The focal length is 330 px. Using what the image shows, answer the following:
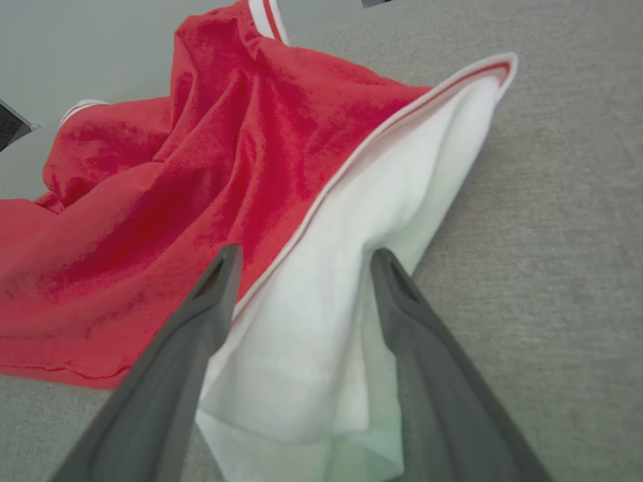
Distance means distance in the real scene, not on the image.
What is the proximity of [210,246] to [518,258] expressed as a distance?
11.7cm

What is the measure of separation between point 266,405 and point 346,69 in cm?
14.0

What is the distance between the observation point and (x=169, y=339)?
0.070 meters

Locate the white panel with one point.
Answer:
(311, 334)

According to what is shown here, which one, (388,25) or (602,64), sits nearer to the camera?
(602,64)

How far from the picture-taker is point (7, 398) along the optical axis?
173 millimetres

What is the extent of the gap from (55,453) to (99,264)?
92 millimetres

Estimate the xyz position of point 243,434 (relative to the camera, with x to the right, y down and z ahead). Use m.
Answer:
(-0.024, 0.059, 0.098)

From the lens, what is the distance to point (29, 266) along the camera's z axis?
0.546ft

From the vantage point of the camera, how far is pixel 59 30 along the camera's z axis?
0.635 metres

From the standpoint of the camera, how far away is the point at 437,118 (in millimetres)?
114

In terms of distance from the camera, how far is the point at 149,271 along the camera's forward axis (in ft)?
0.449

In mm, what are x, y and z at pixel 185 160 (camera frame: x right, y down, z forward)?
(-57, -34, 135)

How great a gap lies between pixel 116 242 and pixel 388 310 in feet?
0.436

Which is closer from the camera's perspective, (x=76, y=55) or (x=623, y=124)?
(x=623, y=124)

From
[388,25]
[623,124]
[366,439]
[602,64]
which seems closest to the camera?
[366,439]

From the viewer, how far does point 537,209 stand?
0.124 meters

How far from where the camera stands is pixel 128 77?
2.348ft
